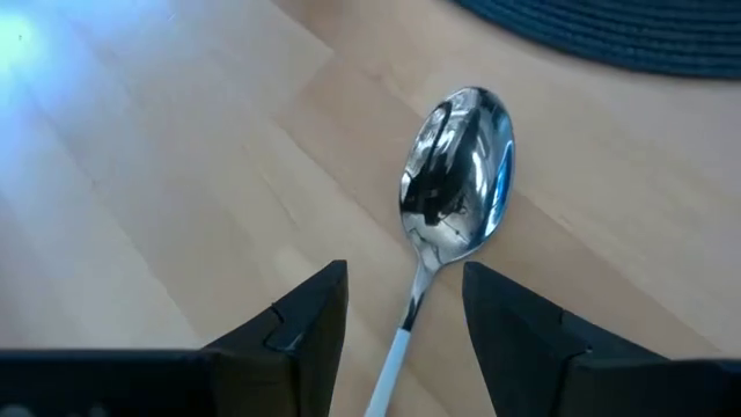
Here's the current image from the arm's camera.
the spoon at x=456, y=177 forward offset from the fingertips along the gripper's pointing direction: 3 centimetres
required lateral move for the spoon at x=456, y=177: Right
